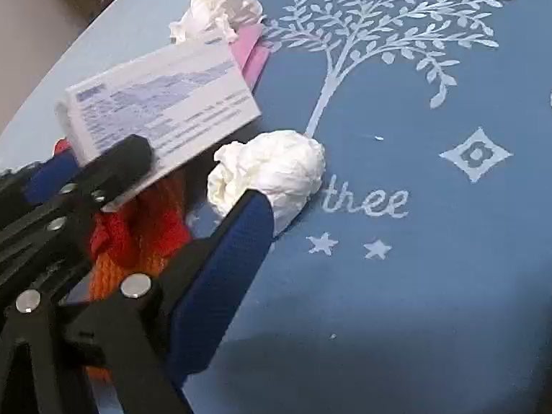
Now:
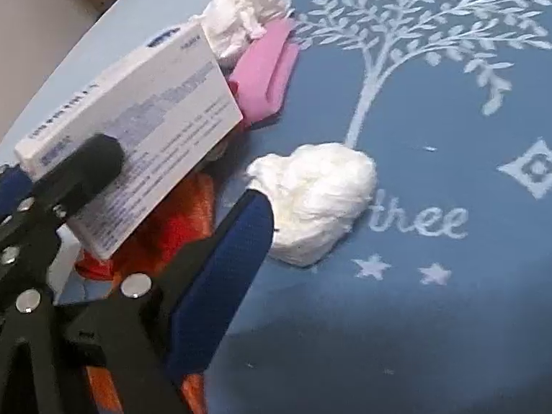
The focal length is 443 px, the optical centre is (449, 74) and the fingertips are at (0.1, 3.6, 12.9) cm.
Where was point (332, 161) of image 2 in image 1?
[285, 145]
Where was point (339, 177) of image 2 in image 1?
[288, 157]
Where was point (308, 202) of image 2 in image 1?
[261, 180]
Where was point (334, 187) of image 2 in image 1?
[284, 166]
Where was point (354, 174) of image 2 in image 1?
[302, 156]
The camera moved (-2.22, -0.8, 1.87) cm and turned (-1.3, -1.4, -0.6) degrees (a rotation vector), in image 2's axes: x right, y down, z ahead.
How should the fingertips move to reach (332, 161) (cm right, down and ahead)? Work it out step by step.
Match in image 1: (285, 145)
Lens distortion: too large to triangulate
Depth ~ 16.8 cm
Right of the camera ~ -4.6 cm
Down from the camera ~ 3.4 cm
From the fingertips = (right, down, depth) - fingertips = (-4.6, 3.4, 16.8) - (0.1, 3.6, 12.9) = (-4.7, -0.2, 3.9) cm
Between the fingers? no
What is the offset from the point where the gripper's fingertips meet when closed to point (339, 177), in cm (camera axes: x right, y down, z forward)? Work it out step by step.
Match in image 1: (288, 157)
Lens distortion: too large to triangulate
Depth ~ 16.4 cm
Right of the camera ~ -4.3 cm
Down from the camera ~ 3.9 cm
From the fingertips = (right, down, depth) - fingertips = (-4.3, 3.9, 16.4) - (0.1, 3.6, 12.9) = (-4.4, 0.3, 3.5) cm
Between the fingers? no
